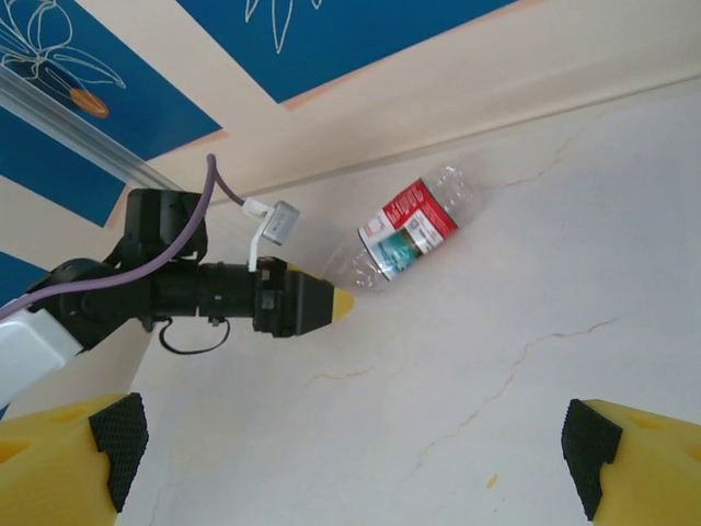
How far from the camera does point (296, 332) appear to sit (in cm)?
40.6

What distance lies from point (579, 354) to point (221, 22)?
0.489 meters

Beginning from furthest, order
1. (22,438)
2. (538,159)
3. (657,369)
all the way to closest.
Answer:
(538,159) → (657,369) → (22,438)

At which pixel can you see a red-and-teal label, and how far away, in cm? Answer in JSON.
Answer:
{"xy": [409, 233], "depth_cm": 43.8}

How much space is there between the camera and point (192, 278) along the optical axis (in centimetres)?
41.4

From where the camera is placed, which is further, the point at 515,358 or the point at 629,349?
the point at 515,358

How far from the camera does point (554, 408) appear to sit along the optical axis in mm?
328

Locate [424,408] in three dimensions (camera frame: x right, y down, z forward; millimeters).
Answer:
(69, 132, 391)

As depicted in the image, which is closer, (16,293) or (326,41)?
(326,41)

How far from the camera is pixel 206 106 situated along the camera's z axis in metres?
0.614

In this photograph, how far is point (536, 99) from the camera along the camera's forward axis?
463mm

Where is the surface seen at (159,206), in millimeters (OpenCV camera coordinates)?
(-176, -53, 400)

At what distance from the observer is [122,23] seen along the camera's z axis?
51.2 cm

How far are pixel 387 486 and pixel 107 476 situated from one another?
13.57 inches

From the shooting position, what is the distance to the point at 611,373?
0.316 meters

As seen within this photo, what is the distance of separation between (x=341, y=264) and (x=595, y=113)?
31.4 centimetres

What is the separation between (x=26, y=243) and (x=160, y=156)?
0.835 ft

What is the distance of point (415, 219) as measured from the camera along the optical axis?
437 mm
